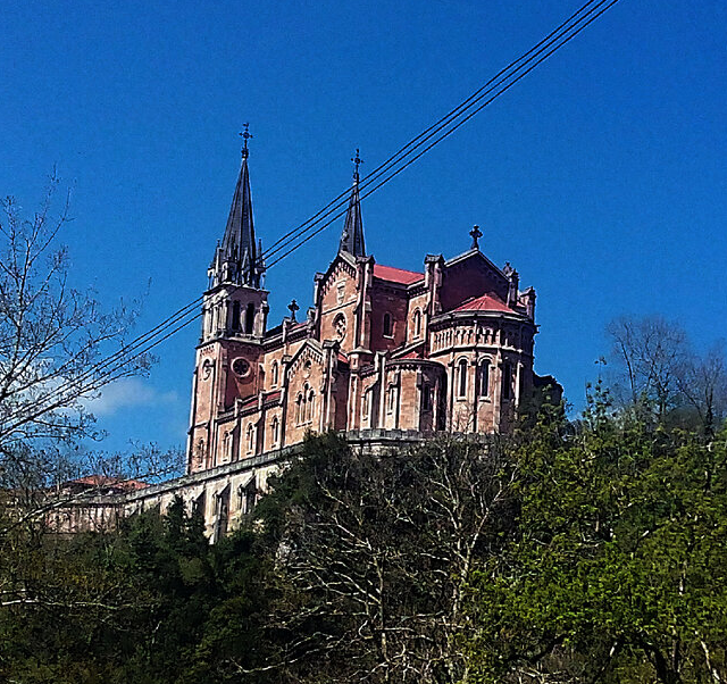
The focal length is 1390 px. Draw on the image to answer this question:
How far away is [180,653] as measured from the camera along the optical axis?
5367 centimetres

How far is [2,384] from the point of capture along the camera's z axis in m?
20.0

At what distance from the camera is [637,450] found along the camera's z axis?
23.8m

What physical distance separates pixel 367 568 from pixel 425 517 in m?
18.2

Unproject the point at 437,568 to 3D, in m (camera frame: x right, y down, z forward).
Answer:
(1.59, 4.84, 29.59)

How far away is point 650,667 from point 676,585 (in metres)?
2.45

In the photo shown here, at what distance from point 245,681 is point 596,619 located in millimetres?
34832

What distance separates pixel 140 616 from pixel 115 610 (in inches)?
1229

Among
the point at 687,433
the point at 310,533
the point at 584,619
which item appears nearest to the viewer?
the point at 584,619

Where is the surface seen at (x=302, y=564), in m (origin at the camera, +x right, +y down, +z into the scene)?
(-1.13, 4.12, 25.63)

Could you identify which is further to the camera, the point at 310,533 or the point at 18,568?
the point at 310,533

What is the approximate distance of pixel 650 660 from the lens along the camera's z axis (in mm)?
19059

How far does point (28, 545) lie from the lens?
65.3 ft

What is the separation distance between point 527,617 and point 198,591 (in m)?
41.6

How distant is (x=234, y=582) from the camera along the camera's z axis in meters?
58.7

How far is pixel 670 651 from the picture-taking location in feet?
59.7

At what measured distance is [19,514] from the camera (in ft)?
67.9

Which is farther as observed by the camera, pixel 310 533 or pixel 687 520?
pixel 310 533

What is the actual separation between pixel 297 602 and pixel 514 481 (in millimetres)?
26178

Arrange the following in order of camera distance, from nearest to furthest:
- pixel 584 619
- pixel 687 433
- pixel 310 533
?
pixel 584 619 → pixel 687 433 → pixel 310 533

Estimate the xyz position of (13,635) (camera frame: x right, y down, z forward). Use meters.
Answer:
(-6.50, 5.45, 25.51)

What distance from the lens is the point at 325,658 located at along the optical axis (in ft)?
140

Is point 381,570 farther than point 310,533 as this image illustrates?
No
